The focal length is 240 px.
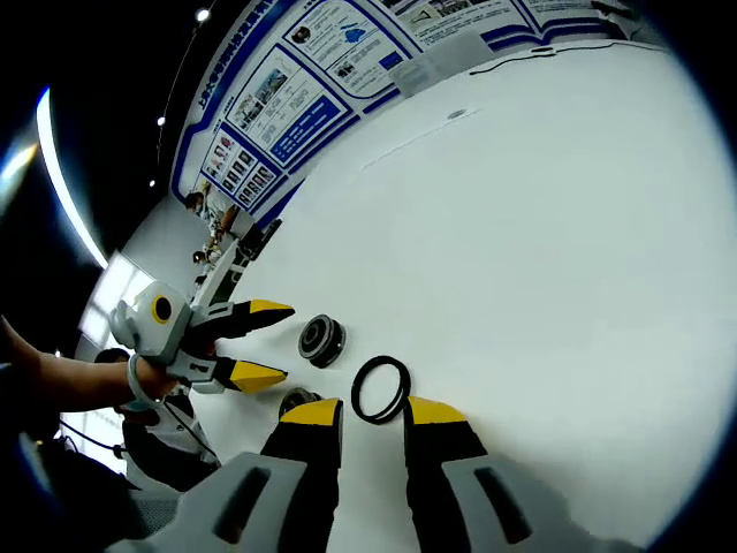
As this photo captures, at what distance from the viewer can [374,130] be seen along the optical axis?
69.2cm

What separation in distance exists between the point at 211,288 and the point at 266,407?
79.05 inches

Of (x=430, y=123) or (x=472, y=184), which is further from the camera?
(x=430, y=123)

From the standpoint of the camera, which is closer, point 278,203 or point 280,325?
point 280,325

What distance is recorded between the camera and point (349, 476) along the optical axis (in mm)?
118

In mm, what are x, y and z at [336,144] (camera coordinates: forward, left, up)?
(2205, 376, 1444)

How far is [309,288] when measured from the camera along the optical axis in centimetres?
29.9

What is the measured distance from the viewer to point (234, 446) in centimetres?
21.1

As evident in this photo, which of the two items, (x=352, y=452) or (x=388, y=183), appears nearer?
(x=352, y=452)

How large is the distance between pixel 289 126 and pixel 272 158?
55.0cm

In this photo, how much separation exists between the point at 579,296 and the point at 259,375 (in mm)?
230

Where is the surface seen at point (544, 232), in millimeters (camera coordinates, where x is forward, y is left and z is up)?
(130, -113, 35)

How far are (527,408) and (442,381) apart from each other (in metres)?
0.05

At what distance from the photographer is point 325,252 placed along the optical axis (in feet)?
1.08

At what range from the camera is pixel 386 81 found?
4.992ft

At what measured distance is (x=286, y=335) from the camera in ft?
0.89

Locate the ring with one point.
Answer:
(380, 388)

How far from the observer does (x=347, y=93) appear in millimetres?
1684
